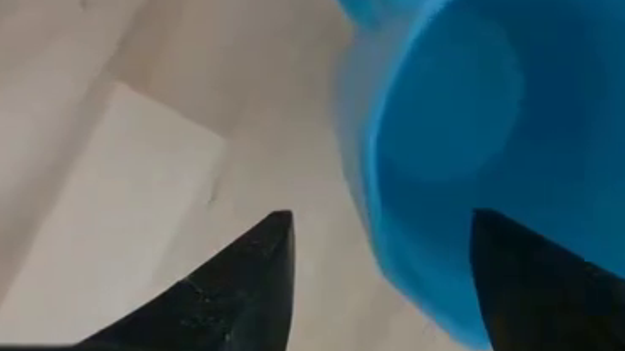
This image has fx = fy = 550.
How big is the gap between the gripper tips and the bright blue mug? Give it in centimeters. No need to be exact.
Answer:
Close to 10cm.
